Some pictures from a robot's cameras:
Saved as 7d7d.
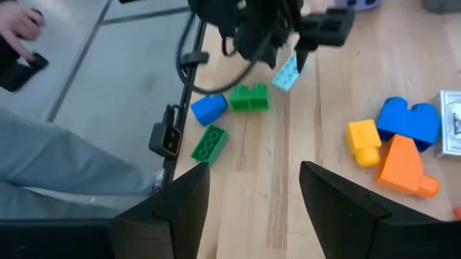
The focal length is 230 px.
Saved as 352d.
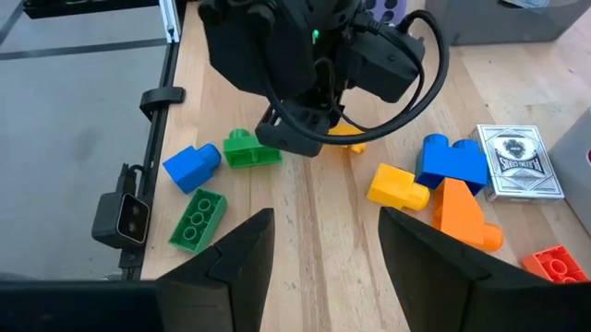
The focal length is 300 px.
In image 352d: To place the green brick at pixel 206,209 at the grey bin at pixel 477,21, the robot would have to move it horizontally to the right in the image.
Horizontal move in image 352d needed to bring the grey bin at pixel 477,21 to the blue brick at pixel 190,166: left.
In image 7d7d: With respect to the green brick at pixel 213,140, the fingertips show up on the right side of the frame.
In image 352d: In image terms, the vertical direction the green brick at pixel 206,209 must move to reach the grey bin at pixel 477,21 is up.
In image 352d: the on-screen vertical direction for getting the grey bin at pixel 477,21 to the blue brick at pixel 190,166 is down
